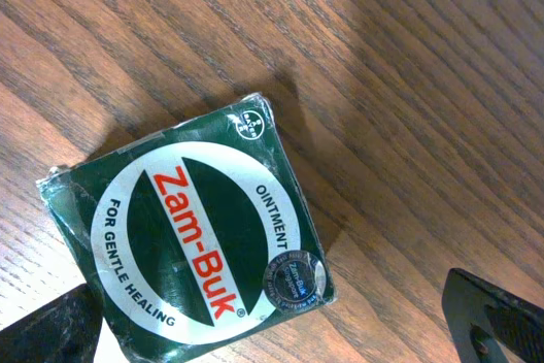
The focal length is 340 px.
How far are the gripper fingertips from the green packet seen at [180, 215]?
A) 96 millimeters
B) 160 millimeters
C) 58 millimeters
D) 35 millimeters

D

